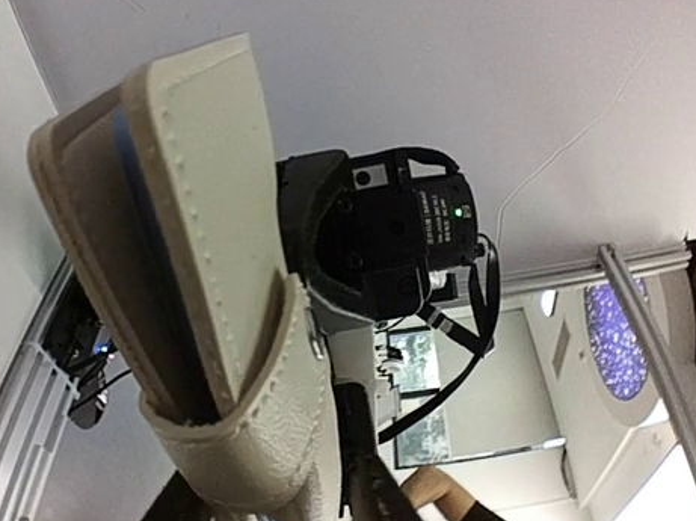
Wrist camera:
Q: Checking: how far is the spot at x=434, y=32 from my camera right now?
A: 0.547 m.
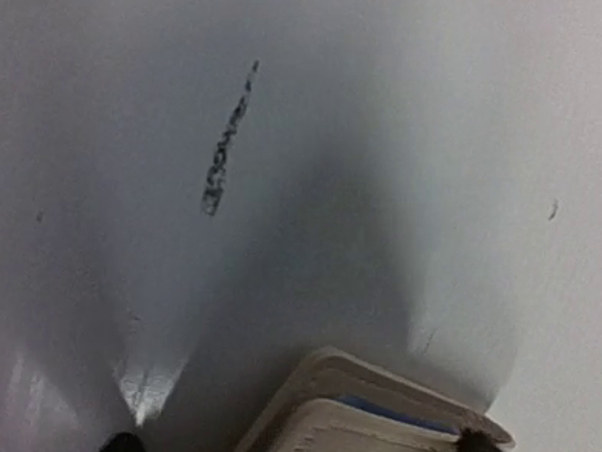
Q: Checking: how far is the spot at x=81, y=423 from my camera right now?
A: 0.097 m.
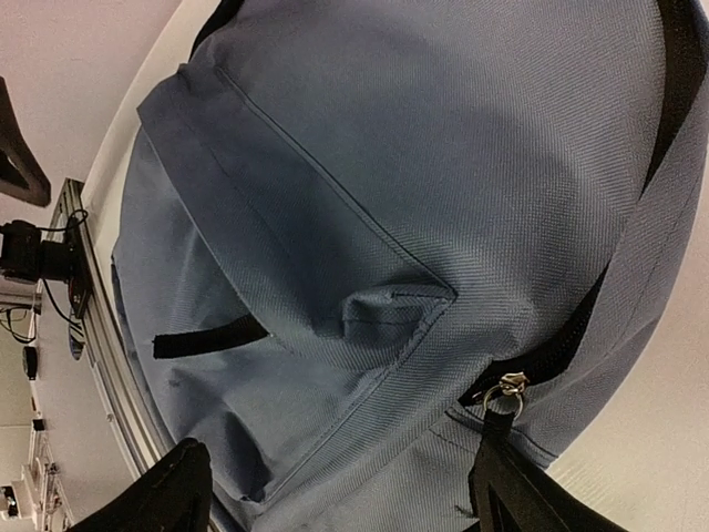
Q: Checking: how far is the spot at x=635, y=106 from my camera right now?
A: 0.098 m.
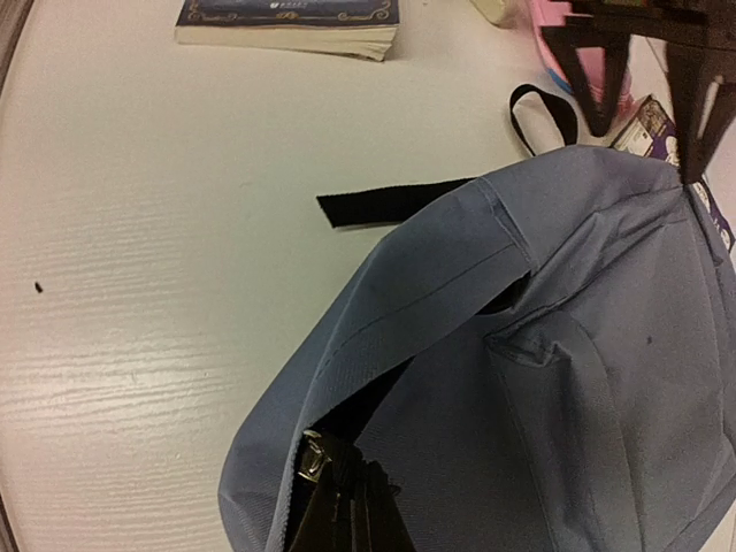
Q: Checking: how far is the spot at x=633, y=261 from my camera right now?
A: 0.212 m.
